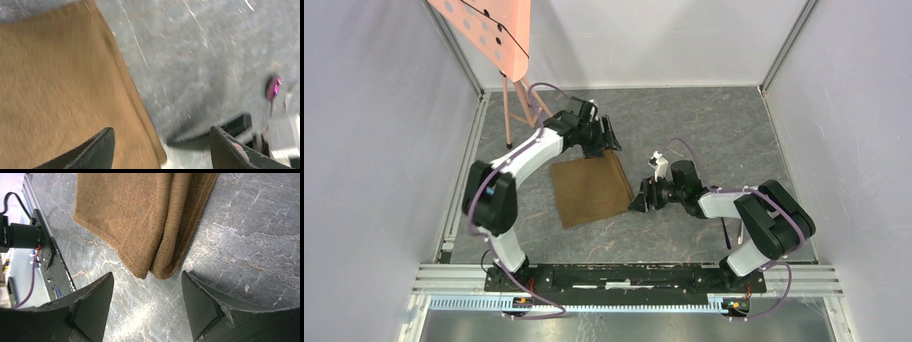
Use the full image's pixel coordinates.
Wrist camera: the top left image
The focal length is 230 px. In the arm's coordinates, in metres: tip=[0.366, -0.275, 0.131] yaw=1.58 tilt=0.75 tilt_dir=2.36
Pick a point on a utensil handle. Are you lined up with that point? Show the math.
Utensil handle: at (273, 87)
Spot straight below the gripper: (99, 85)
Offset right in the picture ≈ 0.338 m
Offset up in the picture ≈ -0.064 m
Picture right, in the arm's axes = (cos(yaw), sin(yaw)) = (cos(1.58), sin(1.58)) = (-0.009, 1.000)
Picture up, in the arm's axes = (-sin(yaw), cos(yaw)) = (-1.000, -0.009)
Move = offset right * picture right + offset up * picture up = 0.338 * (-0.009, 1.000) + (-0.064) * (-1.000, -0.009) = (0.061, 0.339) m
Target = tip + move = (0.366, -0.275) + (0.061, 0.339) = (0.427, 0.064) m
Distance to move = sqrt(0.061^2 + 0.339^2) = 0.344 m
Lined up (within 0.02 m)? 0.344 >= 0.02, so no
